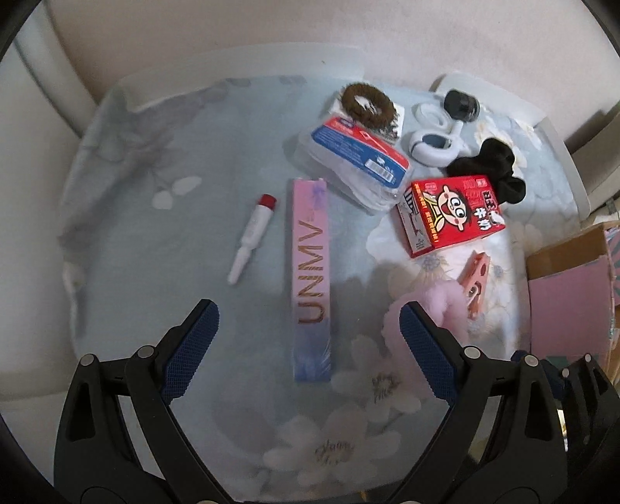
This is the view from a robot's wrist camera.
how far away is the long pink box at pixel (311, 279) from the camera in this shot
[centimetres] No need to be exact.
The depth is 14 cm.
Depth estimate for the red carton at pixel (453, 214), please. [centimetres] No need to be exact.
The depth is 14 cm.
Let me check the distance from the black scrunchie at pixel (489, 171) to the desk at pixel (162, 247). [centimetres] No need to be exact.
Roughly 26 cm.
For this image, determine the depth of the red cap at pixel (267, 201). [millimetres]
That's 150 mm.
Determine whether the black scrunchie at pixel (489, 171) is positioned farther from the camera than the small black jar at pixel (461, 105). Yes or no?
no
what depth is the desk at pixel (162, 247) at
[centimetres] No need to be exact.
It's 14 cm away.
